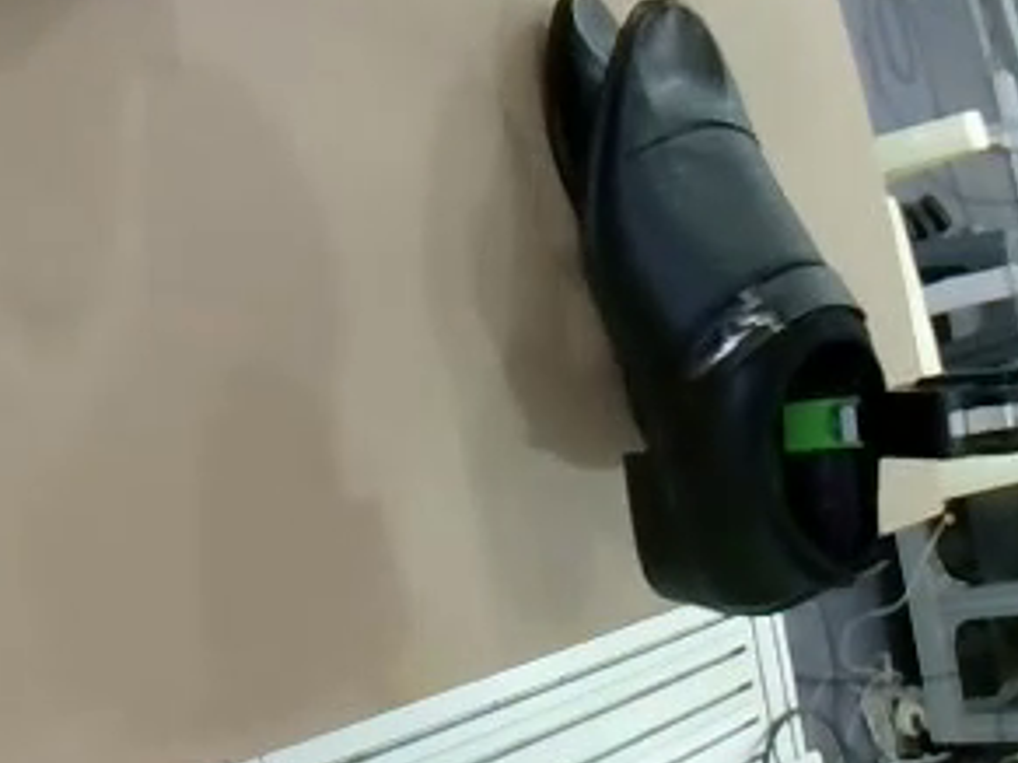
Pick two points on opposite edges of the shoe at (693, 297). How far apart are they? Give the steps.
True span ~ 9.7 cm
Endpoints: (603, 317), (828, 268)
Span in the image = sqrt((828 - 603)**2 + (317 - 268)**2) = 230 px
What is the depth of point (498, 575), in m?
0.629
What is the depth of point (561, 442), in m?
0.670
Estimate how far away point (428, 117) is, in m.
0.625
